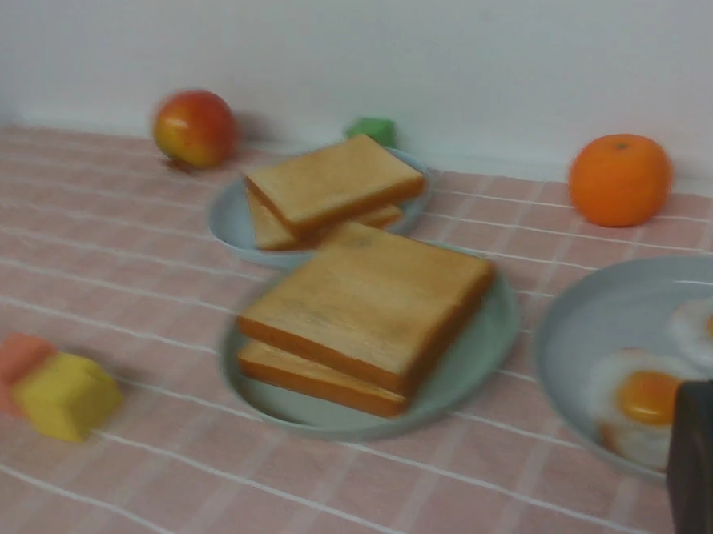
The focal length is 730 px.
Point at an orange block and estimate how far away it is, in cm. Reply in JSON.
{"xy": [26, 351], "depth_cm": 44.2}
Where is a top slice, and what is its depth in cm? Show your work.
Location: (342, 180)
Edge pixels: (267, 207), (402, 161)
Size in the image = √((402 − 267)² + (207 − 161)²) = 143 px
Physical size ≈ 11.6 cm
Depth = focal length × physical size / size in the image = 730 × 11.6 / 143 = 59.2 cm
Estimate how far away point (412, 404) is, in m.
0.415
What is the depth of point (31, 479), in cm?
40.1
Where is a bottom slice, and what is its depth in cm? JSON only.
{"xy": [275, 367], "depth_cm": 43.1}
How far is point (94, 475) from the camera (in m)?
0.399
